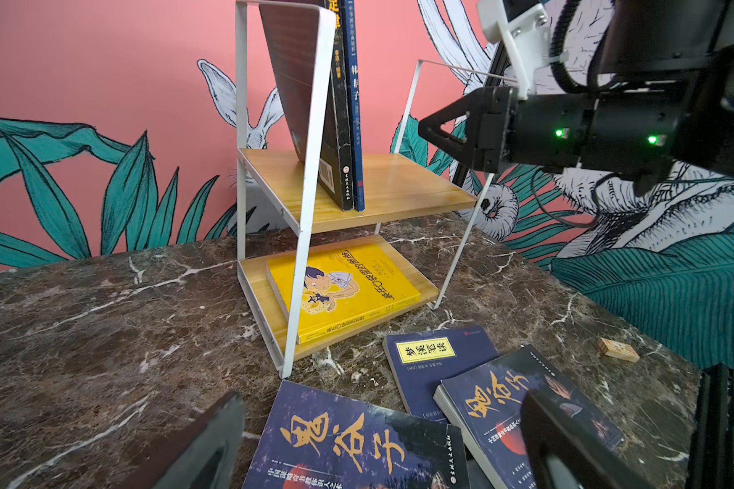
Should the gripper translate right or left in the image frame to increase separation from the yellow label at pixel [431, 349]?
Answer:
left
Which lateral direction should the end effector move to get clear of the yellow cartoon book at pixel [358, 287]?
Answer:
right
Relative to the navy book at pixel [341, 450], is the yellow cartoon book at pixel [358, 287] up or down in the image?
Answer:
up
